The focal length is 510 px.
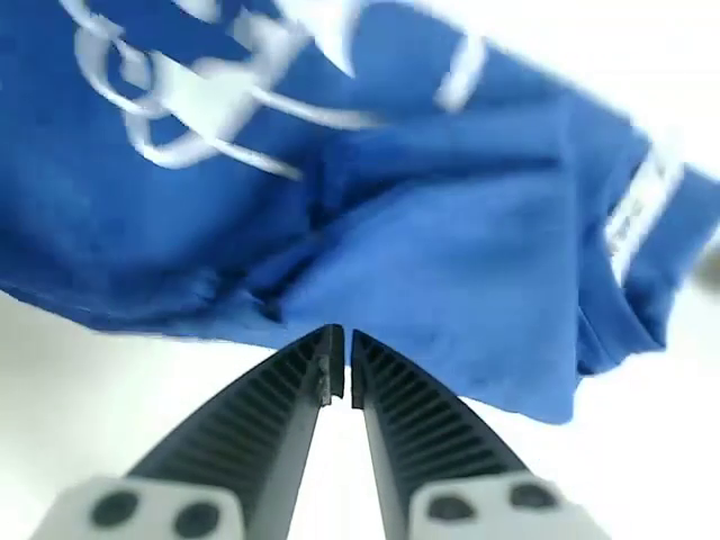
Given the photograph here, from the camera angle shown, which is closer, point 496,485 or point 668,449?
point 496,485

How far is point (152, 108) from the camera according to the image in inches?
6.28

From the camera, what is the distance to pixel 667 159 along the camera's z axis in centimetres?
16.2

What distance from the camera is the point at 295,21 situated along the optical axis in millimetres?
150

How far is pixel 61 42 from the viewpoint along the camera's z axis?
154 mm

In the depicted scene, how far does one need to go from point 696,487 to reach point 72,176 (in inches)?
10.44

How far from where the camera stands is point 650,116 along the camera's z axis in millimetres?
161

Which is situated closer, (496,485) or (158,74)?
(496,485)

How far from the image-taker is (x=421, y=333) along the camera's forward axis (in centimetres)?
17.2

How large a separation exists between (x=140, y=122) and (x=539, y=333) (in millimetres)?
146

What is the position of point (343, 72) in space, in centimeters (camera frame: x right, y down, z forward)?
(-0.9, -6.1, 15.6)

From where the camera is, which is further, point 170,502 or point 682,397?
point 682,397

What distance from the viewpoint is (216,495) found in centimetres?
7.3

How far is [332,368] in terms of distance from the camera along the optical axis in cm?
12.4

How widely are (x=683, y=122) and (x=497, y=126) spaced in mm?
60

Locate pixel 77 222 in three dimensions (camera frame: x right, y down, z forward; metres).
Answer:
(-0.098, -0.016, 0.169)

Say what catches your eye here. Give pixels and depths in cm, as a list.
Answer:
- blue shirt (450, 246): 16.3 cm

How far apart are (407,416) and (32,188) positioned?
0.146 metres
